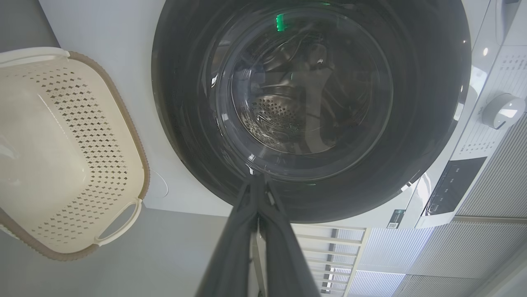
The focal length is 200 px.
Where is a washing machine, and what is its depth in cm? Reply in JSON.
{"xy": [341, 96], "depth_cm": 33.9}
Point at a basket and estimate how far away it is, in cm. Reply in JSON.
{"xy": [74, 165], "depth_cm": 38.9}
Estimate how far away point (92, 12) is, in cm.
29.4
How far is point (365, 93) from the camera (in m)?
0.327
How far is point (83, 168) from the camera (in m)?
0.405
